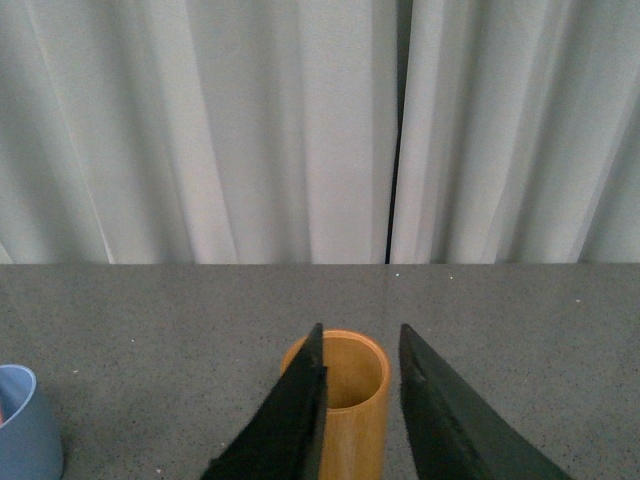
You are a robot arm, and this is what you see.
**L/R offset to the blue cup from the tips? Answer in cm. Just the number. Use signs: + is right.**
-23.8

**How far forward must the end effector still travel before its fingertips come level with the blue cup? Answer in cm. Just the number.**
11.8

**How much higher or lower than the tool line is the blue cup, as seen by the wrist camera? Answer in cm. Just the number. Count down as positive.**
21.7

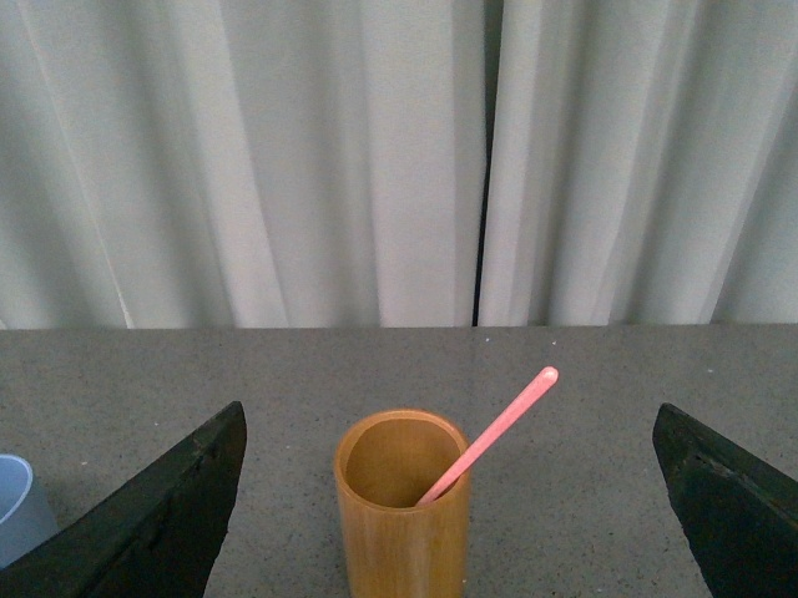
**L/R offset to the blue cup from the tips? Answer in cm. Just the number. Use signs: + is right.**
-24.7

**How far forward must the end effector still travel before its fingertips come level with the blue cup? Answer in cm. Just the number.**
12.7

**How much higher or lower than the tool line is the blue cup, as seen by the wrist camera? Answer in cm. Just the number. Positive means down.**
21.1

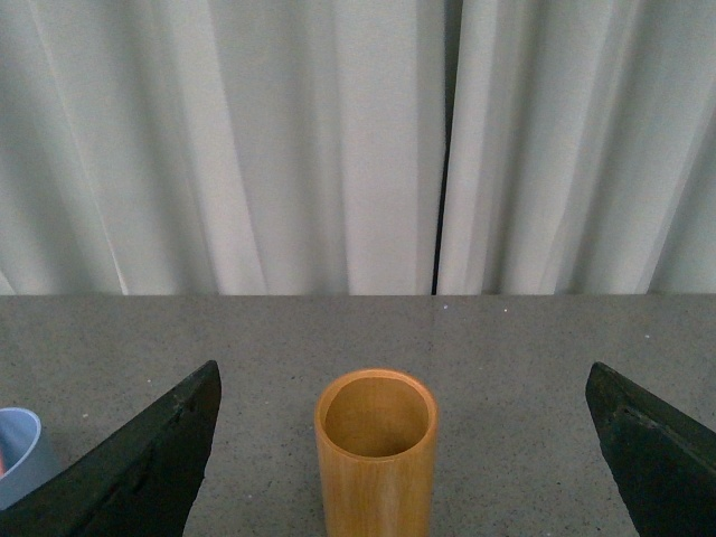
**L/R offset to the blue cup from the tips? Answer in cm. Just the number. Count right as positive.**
-23.9

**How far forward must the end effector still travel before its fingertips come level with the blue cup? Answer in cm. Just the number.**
12.7

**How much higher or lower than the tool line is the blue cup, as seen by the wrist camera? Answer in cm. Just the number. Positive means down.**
19.4

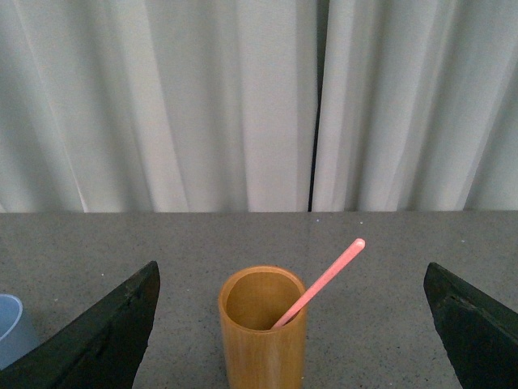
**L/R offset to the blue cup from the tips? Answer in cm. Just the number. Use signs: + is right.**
-24.6

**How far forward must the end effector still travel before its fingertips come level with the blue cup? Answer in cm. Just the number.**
12.8

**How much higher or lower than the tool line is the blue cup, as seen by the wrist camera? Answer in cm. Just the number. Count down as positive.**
20.8

